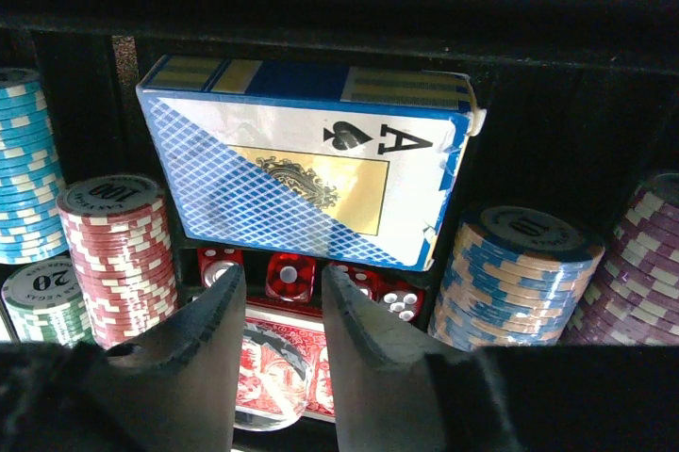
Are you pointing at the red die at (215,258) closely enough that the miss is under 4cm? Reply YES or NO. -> YES
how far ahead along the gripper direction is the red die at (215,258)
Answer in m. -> 0.013m
